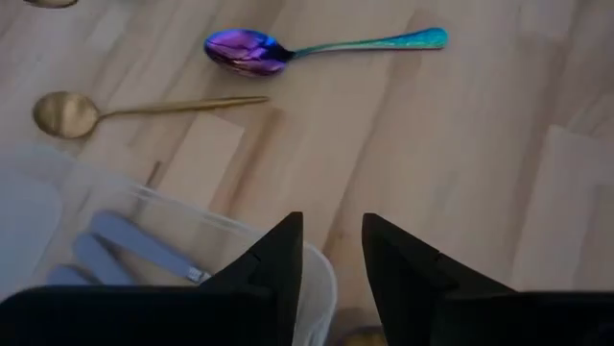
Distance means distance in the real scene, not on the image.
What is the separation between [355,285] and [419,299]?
6.94 inches

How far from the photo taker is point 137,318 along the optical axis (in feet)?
0.114

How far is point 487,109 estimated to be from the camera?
26.3cm

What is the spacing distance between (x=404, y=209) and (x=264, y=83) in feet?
0.507

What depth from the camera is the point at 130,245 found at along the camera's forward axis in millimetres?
225

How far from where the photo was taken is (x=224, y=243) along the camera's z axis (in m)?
0.235

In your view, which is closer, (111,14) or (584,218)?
(584,218)

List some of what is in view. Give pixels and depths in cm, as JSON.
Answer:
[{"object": "teal handle", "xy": [317, 48], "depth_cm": 26.8}]

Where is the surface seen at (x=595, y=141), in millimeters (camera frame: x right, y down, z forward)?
(242, -29, 260)

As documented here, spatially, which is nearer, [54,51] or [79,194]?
[79,194]

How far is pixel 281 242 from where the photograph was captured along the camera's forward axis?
79 millimetres

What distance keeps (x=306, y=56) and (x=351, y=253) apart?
0.554 feet

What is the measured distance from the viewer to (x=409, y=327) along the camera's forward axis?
0.070 meters

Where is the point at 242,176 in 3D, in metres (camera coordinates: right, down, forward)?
(-0.053, 0.000, 0.246)

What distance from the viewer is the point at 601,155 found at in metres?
0.258

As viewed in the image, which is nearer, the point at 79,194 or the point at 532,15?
the point at 79,194

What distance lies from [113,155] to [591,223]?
38.5 cm

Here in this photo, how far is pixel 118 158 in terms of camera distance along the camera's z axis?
0.806 feet
